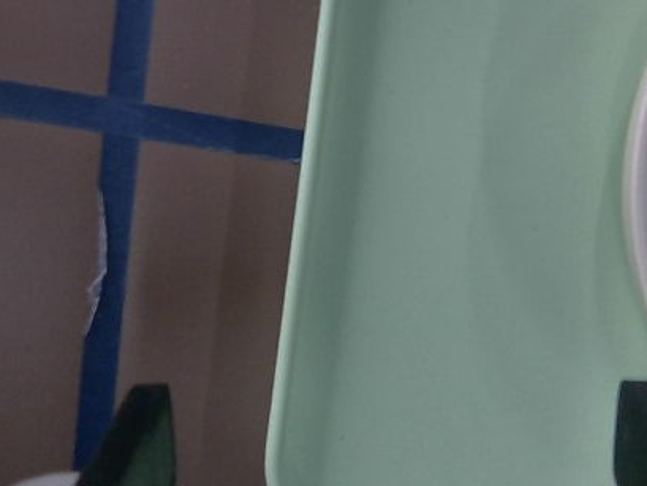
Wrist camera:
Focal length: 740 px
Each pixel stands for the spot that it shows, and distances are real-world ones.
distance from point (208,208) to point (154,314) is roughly 0.034 metres
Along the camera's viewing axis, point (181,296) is 0.212 metres out.
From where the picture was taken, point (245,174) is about 0.213 metres away.
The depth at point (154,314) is 0.211 metres.
